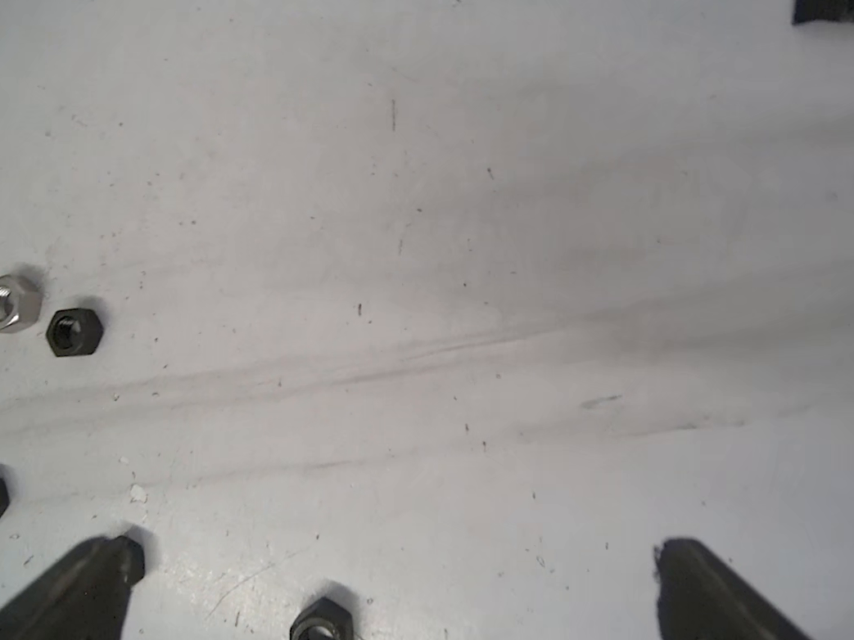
<question>Which way, right or left, should the robot turn its wrist to bring the silver nut @ 11,297 to the middle of the picture?</question>
<answer>left</answer>
<question>After the silver nut @ 11,297 and the black nut @ 322,631 trade places, the black nut @ 322,631 ends up on which side of where it started in the image, left or right?</question>
<answer>left</answer>
